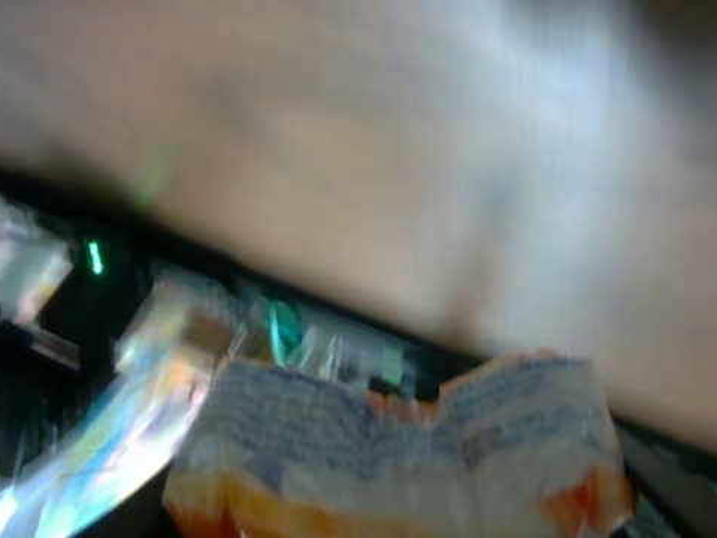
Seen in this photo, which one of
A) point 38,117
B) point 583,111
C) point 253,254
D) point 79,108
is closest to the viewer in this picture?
point 583,111

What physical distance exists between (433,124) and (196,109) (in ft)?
0.319

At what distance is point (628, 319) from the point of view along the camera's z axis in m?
0.178

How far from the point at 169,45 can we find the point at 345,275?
152 mm

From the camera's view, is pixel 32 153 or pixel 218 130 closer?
pixel 218 130

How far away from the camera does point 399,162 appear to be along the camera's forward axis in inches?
6.10

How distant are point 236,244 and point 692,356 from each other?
0.830ft

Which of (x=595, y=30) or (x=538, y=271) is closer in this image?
(x=595, y=30)

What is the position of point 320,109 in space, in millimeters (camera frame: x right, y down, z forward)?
(-11, -49, 149)

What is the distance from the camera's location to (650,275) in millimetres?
148

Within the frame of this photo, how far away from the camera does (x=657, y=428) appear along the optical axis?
27.1 cm

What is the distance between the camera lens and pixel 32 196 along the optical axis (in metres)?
0.372

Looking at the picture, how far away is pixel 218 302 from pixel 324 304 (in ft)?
0.292

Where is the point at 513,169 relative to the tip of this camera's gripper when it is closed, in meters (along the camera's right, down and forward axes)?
(0.037, -0.062, 0.039)

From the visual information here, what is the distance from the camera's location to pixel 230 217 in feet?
0.894

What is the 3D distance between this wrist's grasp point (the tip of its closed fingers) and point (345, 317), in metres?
0.219

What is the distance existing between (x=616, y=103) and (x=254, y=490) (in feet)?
0.332

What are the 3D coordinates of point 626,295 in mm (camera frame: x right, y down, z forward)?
(95, 9, 164)

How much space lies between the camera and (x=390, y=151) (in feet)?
0.499

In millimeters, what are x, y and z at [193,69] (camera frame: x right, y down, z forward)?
(-53, -65, 160)

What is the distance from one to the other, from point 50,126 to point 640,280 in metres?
0.293

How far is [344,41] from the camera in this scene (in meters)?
0.120

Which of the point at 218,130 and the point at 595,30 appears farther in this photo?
the point at 218,130

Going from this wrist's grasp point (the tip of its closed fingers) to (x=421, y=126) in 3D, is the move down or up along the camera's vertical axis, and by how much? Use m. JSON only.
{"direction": "up", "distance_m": 0.075}

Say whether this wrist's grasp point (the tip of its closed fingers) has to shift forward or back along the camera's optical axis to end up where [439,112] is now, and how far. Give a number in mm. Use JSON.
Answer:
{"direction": "forward", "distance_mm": 32}

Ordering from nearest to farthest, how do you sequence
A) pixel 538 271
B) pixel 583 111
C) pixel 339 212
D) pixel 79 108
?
1. pixel 583 111
2. pixel 538 271
3. pixel 339 212
4. pixel 79 108

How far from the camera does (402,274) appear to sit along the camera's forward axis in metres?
0.238
